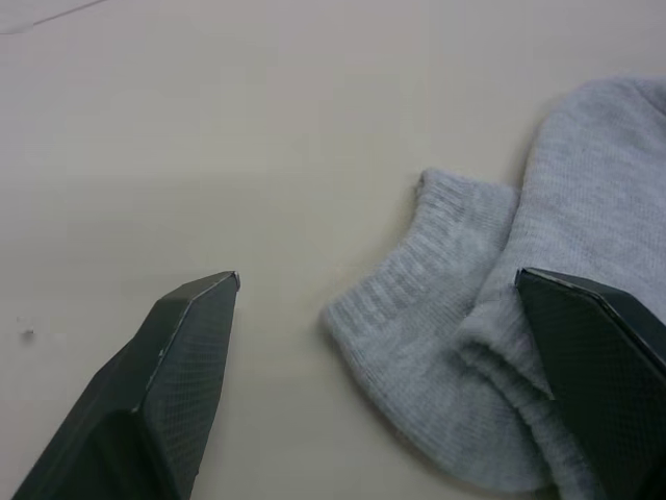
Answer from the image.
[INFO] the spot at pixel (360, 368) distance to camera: 4 inches
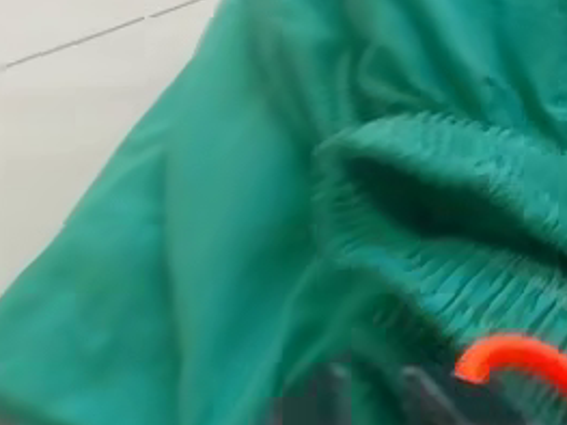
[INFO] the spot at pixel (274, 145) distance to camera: 7 inches
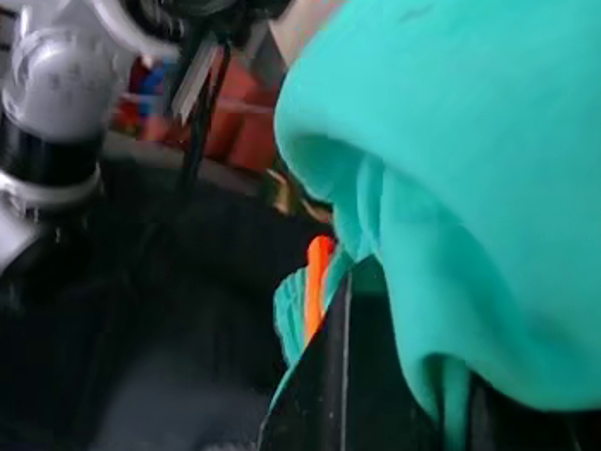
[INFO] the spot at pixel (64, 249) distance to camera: 16 inches
